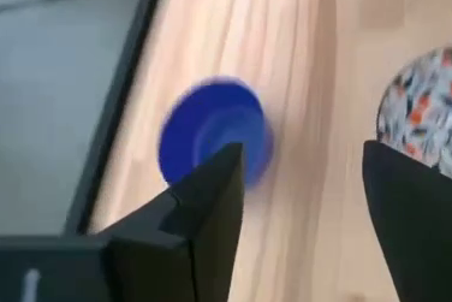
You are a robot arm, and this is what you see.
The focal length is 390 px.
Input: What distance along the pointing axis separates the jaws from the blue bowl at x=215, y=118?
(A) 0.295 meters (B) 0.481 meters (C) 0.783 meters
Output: A
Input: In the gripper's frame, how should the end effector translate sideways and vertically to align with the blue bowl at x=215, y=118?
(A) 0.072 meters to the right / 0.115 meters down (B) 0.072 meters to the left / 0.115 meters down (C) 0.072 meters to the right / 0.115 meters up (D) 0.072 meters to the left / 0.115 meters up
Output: B
